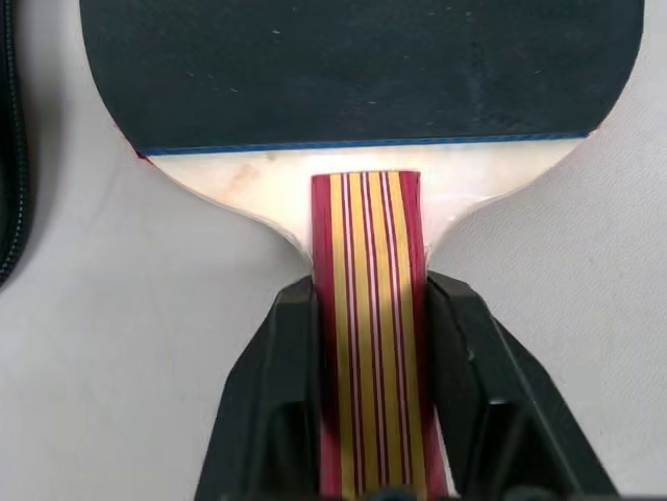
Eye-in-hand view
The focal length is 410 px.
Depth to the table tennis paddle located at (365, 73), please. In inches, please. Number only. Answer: 4.0
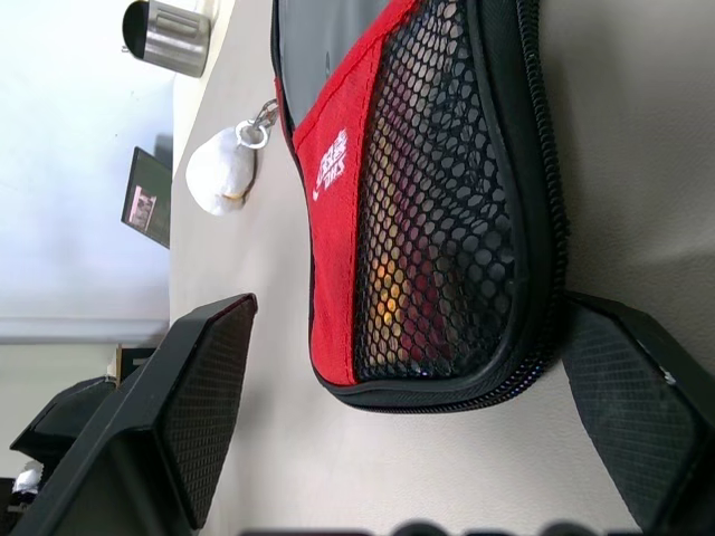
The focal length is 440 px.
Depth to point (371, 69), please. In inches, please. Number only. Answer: 5.7
